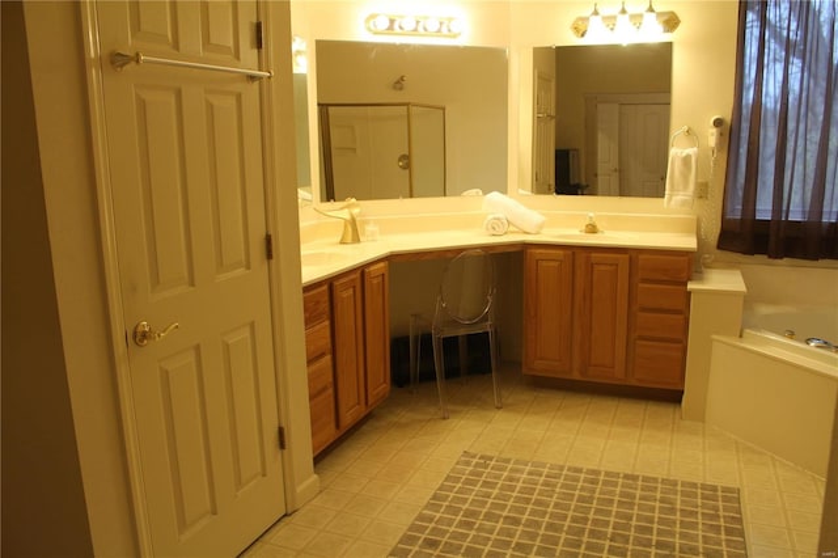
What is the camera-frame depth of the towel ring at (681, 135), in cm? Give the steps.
Edge pixels: (668, 140), (698, 140)
Real size across the view ≈ 15.9 cm
Size in the image = 698 - 668 = 30 px
Focal length ≈ 710 px
Depth = focal length × real size / size in the image = 710 × 15.9 / 30 = 376.3 cm
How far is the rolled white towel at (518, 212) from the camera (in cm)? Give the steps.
Edge pixels: (484, 197), (542, 228)
Real size across the view ≈ 36.6 cm
Size in the image = √((542 - 484)² + (228 - 197)²) = 66 px
Depth = focal length × real size / size in the image = 710 × 36.6 / 66 = 393.7 cm
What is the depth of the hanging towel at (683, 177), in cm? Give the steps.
Edge pixels: (682, 148), (680, 207)
Real size across the view ≈ 31.2 cm
Size in the image = √((682 - 680)² + (207 - 148)²) = 59 px
Depth = focal length × real size / size in the image = 710 × 31.2 / 59 = 375.5 cm
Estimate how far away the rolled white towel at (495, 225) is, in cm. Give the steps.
Edge pixels: (484, 225), (510, 225)
Real size across the view ≈ 14.1 cm
Size in the image = 510 - 484 = 26 px
Depth = focal length × real size / size in the image = 710 × 14.1 / 26 = 385.0 cm
